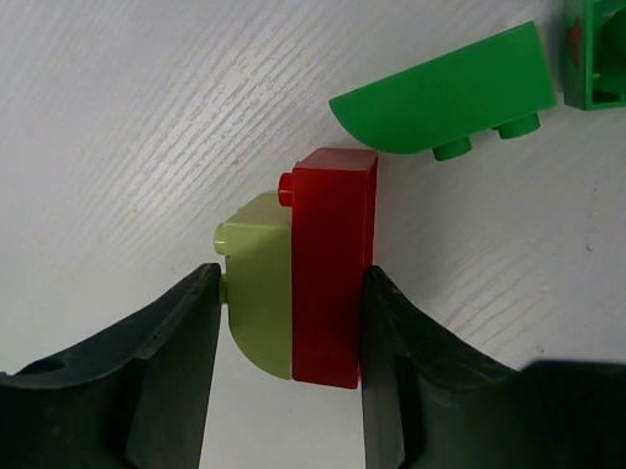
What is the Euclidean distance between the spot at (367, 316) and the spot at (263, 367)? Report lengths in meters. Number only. 0.041
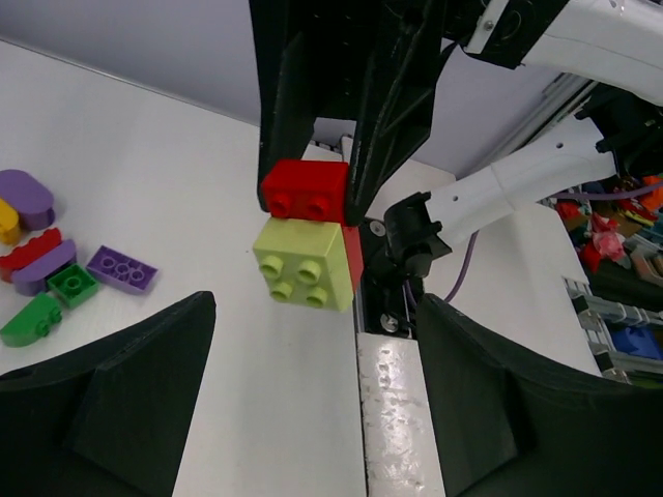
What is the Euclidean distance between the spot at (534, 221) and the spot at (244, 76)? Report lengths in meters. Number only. 0.689
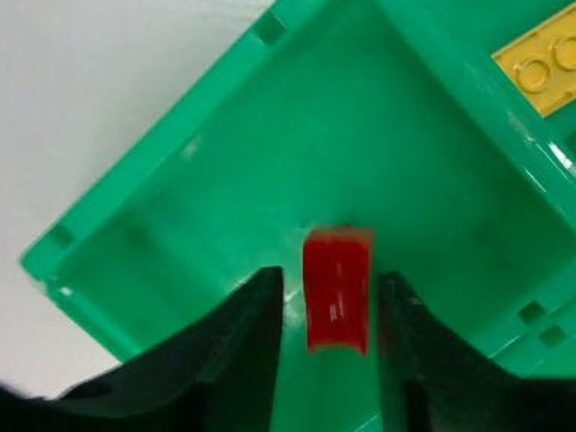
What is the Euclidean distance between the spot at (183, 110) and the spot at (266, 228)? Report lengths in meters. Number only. 0.097
